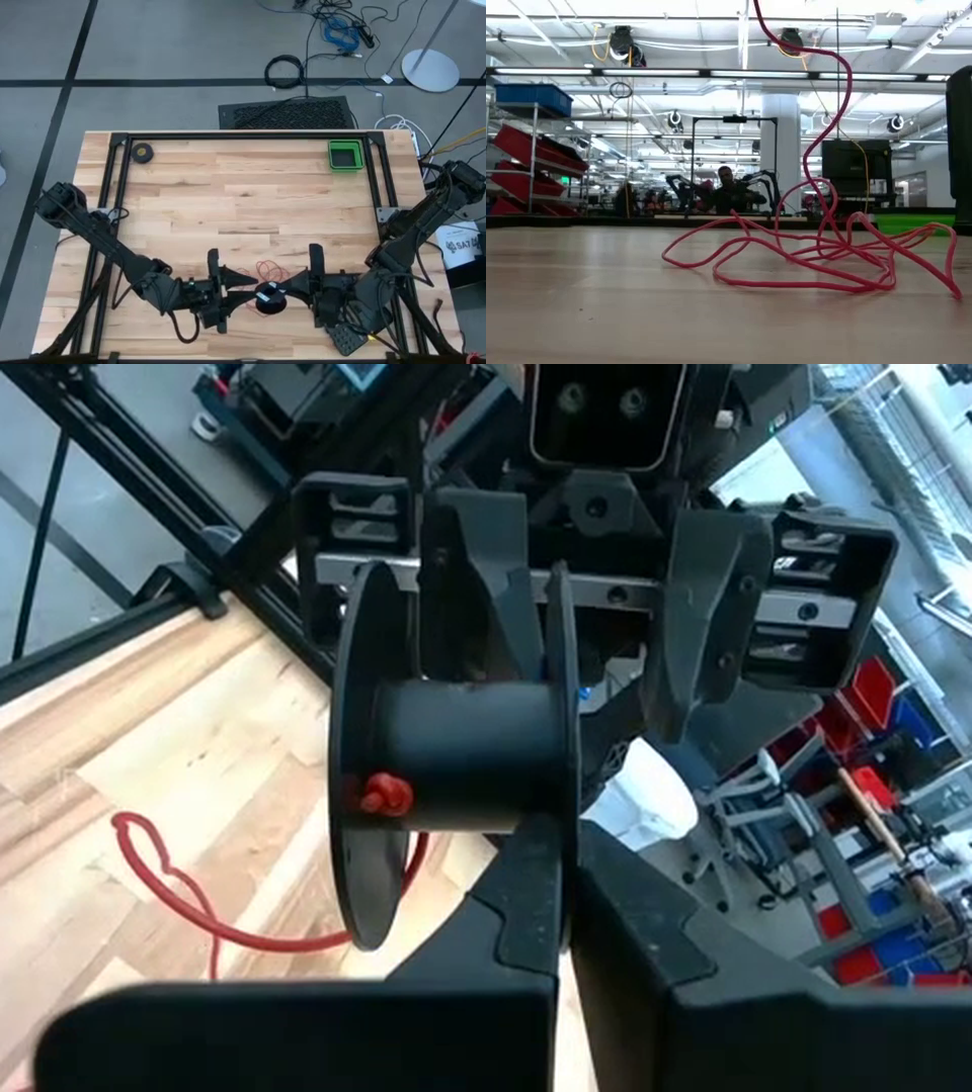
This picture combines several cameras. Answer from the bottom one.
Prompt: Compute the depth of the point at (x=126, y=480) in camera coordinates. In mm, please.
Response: The depth is 585 mm.

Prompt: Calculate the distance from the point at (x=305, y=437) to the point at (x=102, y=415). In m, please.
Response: ~2.035 m

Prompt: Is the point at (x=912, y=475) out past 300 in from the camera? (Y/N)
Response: N

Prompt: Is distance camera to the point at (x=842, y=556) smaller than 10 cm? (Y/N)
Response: N

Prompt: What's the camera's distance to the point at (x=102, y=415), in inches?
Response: The camera is 23.9 in from the point at (x=102, y=415).

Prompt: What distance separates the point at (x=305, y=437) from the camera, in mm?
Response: It's roughly 2453 mm from the lens.

